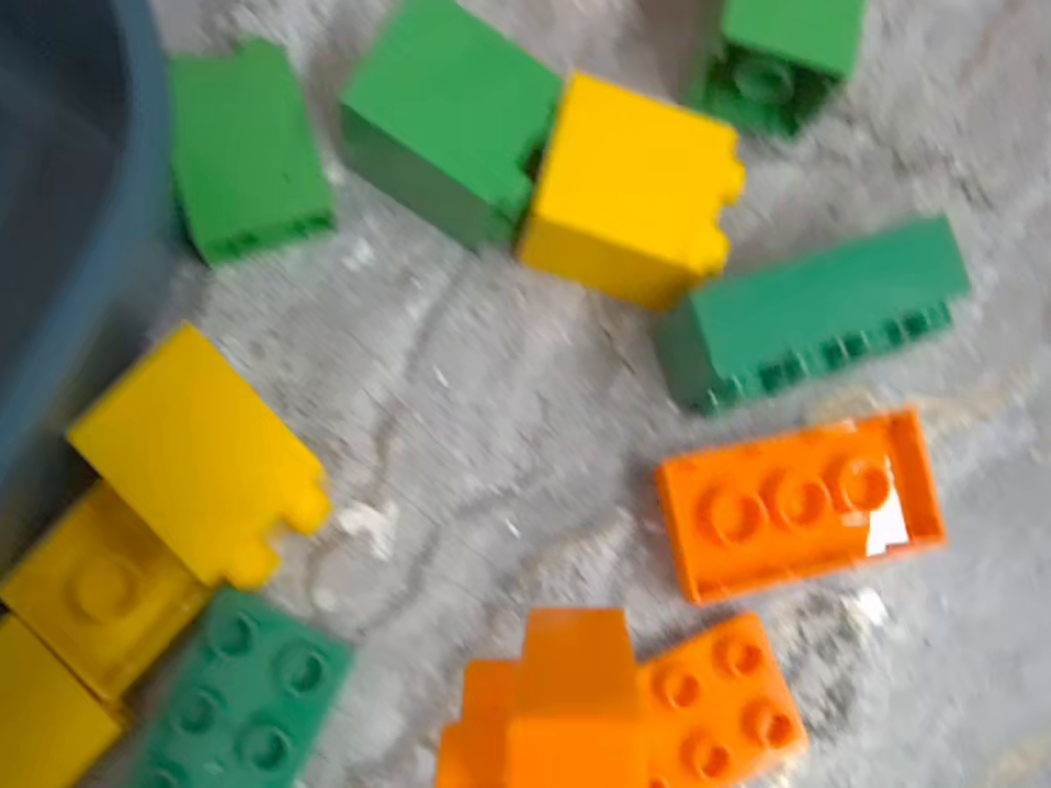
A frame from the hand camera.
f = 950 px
Input: Suppose the yellow brick at (643, 168) stays put and the yellow cube at (181, 439) gets nudged toward it. Seen from the camera, does the yellow cube at (181, 439) slide right or left?
Output: Right
Input: Keeping the yellow brick at (643, 168) visible while masking the yellow cube at (181, 439), from which side of the image should a card slide in: right or left?
Output: Left
Input: If a horizontal line swept down the image from its top edge, which would it touch first, the yellow cube at (181, 439) or the yellow brick at (643, 168)?
Output: The yellow brick
Input: If you slide a sheet of paper up over the printed photo from its bottom edge, which of the yellow cube at (181, 439) or the yellow brick at (643, 168) gets hidden first?
Output: The yellow cube
